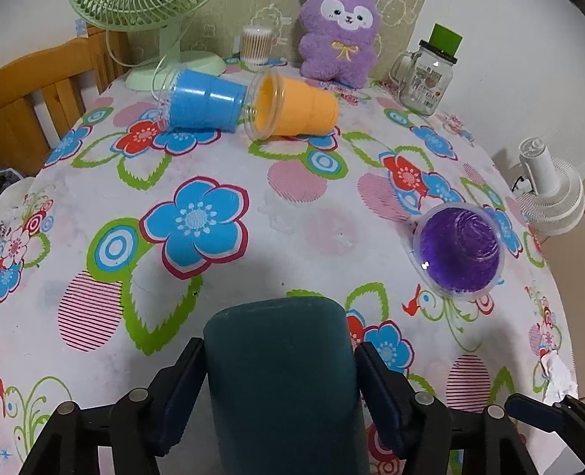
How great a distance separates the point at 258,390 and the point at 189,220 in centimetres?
14.9

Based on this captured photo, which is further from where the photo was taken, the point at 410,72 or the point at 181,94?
the point at 410,72

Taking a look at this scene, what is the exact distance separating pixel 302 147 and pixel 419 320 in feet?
0.657

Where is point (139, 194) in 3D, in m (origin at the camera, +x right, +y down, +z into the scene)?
(-0.130, -0.041, 0.202)

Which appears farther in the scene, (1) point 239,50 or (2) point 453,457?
(1) point 239,50

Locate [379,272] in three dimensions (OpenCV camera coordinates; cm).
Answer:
(6.7, 2.6, 19.8)

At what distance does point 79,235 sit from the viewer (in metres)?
0.168

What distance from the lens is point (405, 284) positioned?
7.71 inches

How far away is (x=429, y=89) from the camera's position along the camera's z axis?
1.233 ft

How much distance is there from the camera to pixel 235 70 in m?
0.395

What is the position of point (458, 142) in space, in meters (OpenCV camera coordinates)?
(0.304, -0.183, 0.401)

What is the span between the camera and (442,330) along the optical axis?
0.178 m

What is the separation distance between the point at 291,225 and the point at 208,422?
0.150m

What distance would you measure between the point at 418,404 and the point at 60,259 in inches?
9.65

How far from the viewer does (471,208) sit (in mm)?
161

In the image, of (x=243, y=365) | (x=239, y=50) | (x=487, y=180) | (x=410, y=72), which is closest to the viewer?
(x=243, y=365)

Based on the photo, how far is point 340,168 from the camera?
262mm

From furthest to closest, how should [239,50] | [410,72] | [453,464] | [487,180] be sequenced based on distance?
[239,50]
[410,72]
[487,180]
[453,464]

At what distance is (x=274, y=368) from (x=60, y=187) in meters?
0.276

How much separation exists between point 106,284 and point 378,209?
23.2cm

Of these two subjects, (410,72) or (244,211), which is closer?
(244,211)

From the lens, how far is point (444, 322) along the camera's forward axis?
0.600 ft

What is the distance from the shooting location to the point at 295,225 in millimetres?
208
